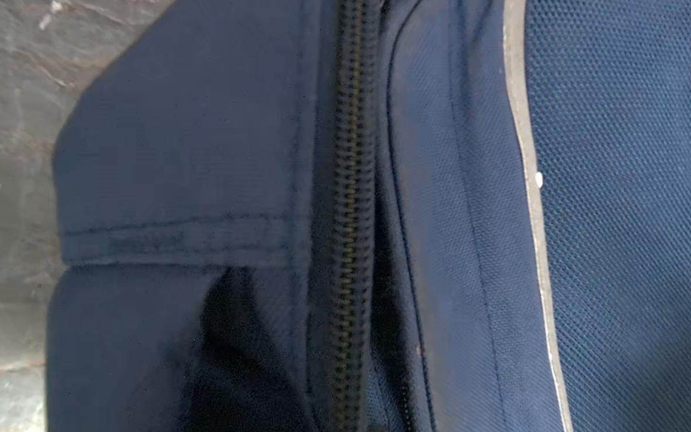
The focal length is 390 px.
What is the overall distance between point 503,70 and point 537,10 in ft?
0.06

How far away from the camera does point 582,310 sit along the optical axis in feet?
0.40

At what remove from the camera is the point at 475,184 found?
0.10m

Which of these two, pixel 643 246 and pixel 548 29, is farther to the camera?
pixel 643 246

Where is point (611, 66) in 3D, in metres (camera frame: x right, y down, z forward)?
(0.076, -0.040, 0.111)

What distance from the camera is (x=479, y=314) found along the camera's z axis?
0.10 m

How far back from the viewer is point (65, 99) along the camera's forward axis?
0.12 meters

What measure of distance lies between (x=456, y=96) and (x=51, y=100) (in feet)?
0.37

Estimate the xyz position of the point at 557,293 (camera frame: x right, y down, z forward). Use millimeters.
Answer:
(66, 23, 118)

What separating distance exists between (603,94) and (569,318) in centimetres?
6.4

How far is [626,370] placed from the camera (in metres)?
0.14

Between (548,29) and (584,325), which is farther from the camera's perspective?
(584,325)

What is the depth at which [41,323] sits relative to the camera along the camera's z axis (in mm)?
117

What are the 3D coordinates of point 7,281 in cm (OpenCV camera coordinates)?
(-9.6, 1.8, 11.3)

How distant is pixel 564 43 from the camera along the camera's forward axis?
4.09 inches

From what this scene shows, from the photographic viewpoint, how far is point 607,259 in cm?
12.4

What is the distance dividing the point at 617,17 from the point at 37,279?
181 mm

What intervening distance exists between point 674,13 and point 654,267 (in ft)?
0.26

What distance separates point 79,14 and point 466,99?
0.11m

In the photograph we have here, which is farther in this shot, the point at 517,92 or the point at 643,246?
the point at 643,246

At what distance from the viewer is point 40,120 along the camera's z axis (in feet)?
0.38
